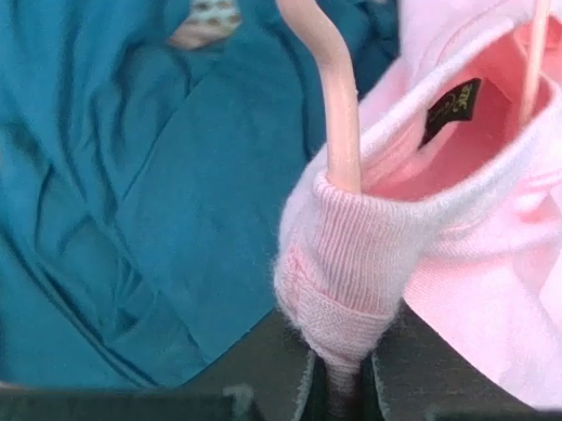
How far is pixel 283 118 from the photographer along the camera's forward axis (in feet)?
1.107

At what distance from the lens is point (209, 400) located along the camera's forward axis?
35 mm

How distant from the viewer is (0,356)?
0.341 meters

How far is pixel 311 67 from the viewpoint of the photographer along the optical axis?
327 mm

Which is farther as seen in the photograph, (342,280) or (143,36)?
(143,36)

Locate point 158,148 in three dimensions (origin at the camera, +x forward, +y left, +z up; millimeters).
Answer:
(340, 57, 30)

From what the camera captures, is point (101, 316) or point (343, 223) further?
point (101, 316)

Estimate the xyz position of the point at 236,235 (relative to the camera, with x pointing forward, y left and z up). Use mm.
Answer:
(349, 21, -12)

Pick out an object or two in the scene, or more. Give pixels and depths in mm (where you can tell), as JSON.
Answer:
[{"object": "blue t-shirt", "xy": [119, 152], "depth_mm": 335}, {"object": "hanger", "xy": [324, 62]}, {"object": "ribbed collar", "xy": [340, 255], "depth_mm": 91}]

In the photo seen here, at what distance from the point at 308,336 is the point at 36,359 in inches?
11.34

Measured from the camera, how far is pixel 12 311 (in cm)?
34.2

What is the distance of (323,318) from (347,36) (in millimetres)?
236

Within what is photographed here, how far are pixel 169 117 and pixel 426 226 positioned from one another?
262 mm

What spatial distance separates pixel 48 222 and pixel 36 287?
0.102 ft

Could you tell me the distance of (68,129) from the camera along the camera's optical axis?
325 mm

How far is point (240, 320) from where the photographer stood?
0.355 metres

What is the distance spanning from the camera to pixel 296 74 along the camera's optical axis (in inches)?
12.93

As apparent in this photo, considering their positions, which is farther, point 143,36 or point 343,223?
point 143,36
